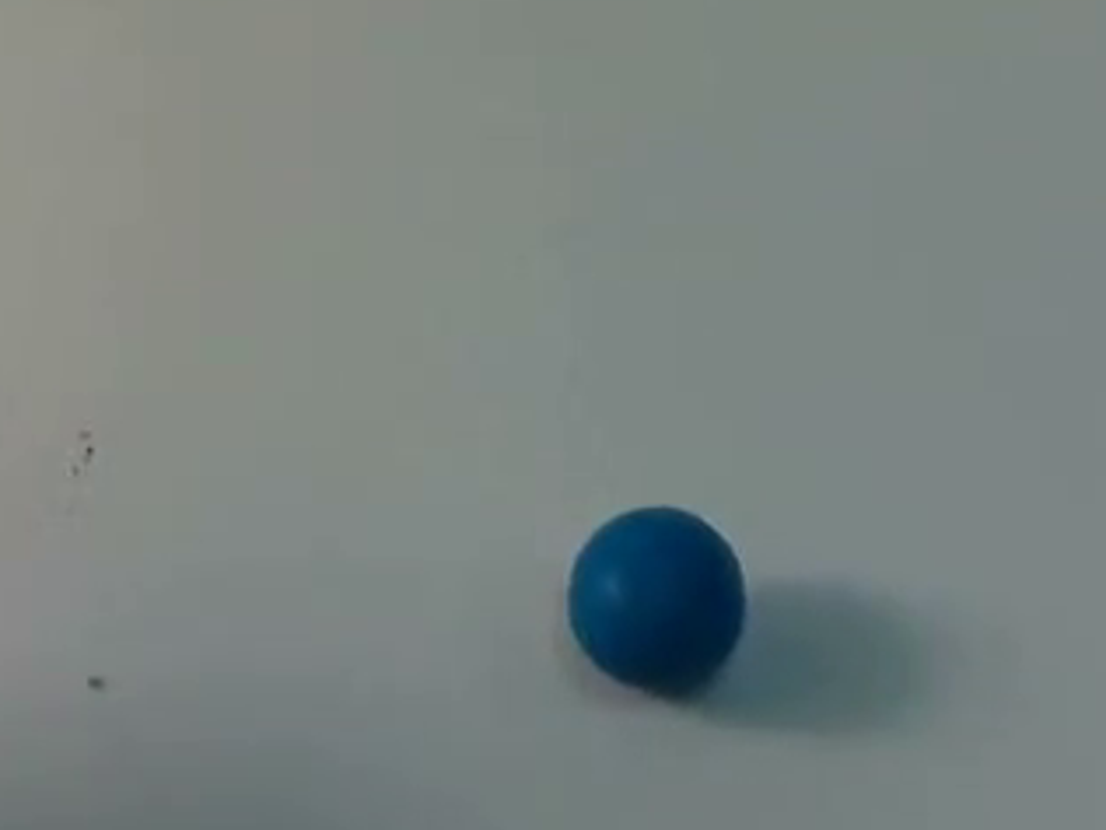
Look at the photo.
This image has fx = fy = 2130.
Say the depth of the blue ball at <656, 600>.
Its depth is about 49.0 centimeters.
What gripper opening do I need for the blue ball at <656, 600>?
The blue ball at <656, 600>: about 4.1 centimeters.
